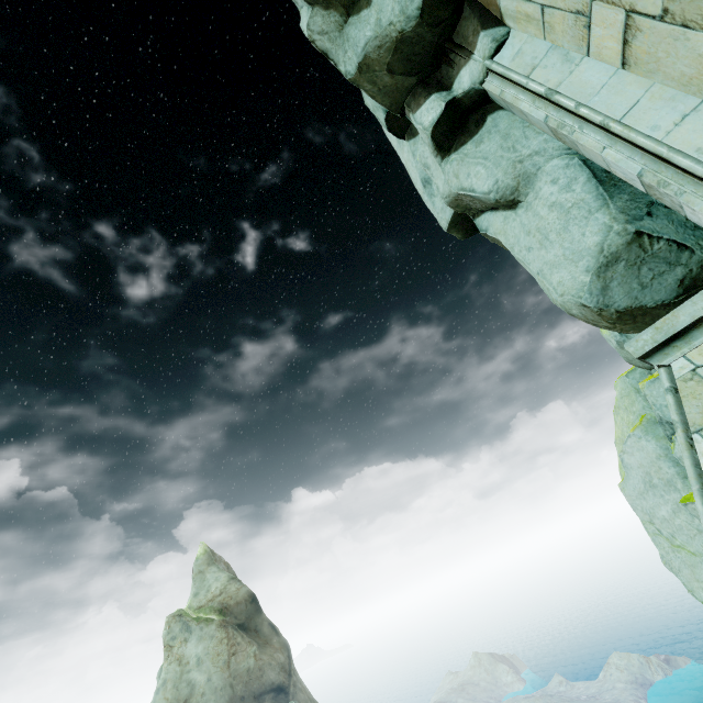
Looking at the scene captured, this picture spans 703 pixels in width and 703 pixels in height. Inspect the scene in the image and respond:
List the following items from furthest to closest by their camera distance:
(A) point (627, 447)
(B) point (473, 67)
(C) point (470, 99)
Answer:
(A) point (627, 447) → (C) point (470, 99) → (B) point (473, 67)

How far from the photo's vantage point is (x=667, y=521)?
8961 millimetres

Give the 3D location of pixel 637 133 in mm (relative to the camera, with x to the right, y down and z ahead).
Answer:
(2746, -2092, 3373)

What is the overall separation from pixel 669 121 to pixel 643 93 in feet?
1.45

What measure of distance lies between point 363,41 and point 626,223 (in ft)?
16.2

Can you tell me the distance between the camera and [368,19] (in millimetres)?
5555

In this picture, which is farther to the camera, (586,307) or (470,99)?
(470,99)

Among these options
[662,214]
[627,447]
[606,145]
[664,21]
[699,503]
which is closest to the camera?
[699,503]

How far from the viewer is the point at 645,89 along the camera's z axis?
3.40 m

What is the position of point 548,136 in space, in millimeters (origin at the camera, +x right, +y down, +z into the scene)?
(2789, -3038, 4973)

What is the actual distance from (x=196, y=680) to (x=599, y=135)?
4493 centimetres

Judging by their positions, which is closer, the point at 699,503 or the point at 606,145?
the point at 699,503

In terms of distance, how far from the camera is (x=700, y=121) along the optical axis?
3.06m

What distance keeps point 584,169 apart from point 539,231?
915 millimetres

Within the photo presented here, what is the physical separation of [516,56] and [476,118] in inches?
49.0

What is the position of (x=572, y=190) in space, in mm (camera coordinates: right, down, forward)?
(3021, -2196, 4797)

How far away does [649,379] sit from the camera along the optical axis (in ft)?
28.6

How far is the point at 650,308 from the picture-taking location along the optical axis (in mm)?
4543

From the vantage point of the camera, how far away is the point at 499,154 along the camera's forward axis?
18.1ft

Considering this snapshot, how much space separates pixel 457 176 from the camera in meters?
6.21

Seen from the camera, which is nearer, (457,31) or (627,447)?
(457,31)

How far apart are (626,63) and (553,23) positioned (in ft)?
3.62

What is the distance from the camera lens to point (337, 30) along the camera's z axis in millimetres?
5957
